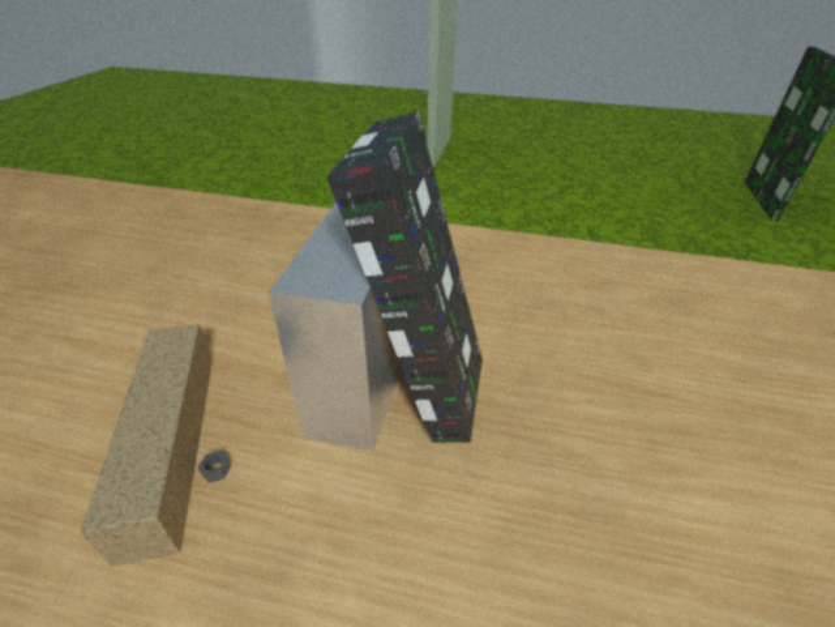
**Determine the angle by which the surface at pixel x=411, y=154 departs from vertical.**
16 deg

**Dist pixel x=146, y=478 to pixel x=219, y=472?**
4.6 centimetres

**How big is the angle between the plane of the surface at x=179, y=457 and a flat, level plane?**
90 deg

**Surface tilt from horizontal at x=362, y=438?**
90 deg

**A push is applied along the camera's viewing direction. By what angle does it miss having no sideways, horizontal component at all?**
51 deg

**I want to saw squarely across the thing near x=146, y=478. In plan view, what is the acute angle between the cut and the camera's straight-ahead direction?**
78 deg

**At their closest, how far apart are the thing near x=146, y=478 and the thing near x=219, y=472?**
0.4 centimetres

